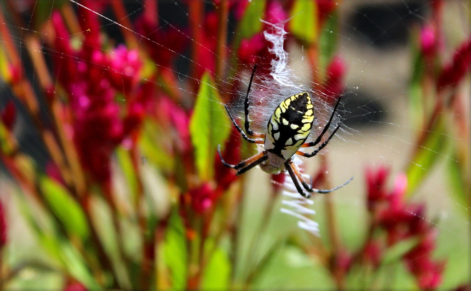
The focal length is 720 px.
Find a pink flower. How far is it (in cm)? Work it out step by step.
Pixel: (404, 227)
Edges: (370, 170), (437, 287)
Size in pixels = √((437 − 370)² + (287 − 170)²) = 135 px
Actual size ≈ 5.5 cm
Depth = focal length × actual size ÷ size in pixels = 720 × 5.5 ÷ 135 = 29.3 cm
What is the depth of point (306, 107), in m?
0.25
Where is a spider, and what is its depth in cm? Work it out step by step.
Pixel: (284, 139)
Edges: (256, 66), (302, 195)
Size in pixels = √((302 − 256)² + (195 − 66)²) = 137 px
Actual size ≈ 5.0 cm
Depth = focal length × actual size ÷ size in pixels = 720 × 5.0 ÷ 137 = 26.3 cm
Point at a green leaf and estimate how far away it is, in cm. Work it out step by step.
Pixel: (208, 127)
Edges: (206, 180), (209, 74)
Size in pixels = √((209 − 206)² + (180 − 74)²) = 106 px
Actual size ≈ 3.7 cm
Depth = focal length × actual size ÷ size in pixels = 720 × 3.7 ÷ 106 = 25.1 cm
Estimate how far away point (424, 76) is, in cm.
31.1
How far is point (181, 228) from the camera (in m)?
0.26
